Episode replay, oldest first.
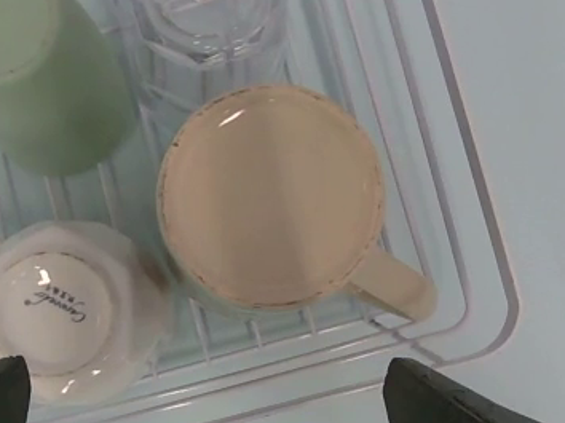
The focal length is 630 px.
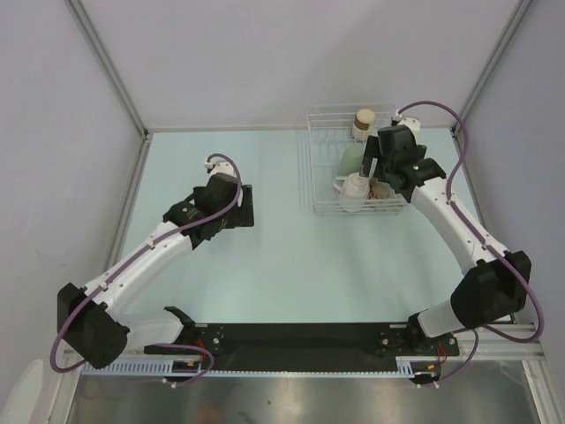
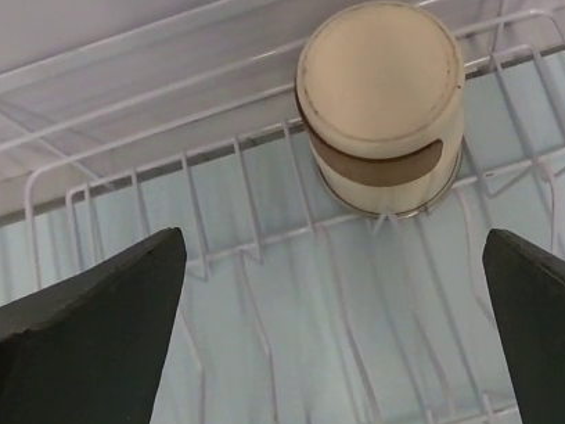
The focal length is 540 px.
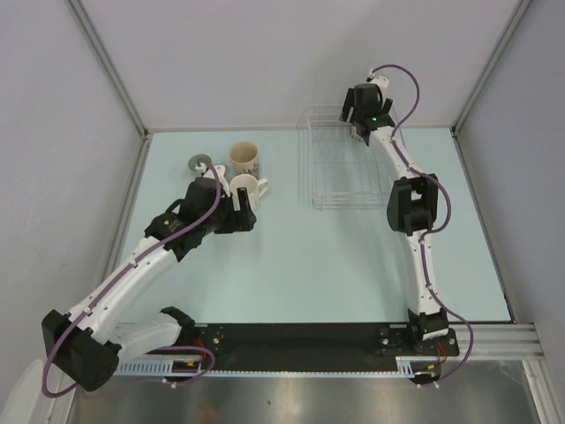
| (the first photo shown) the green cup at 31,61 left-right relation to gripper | left |
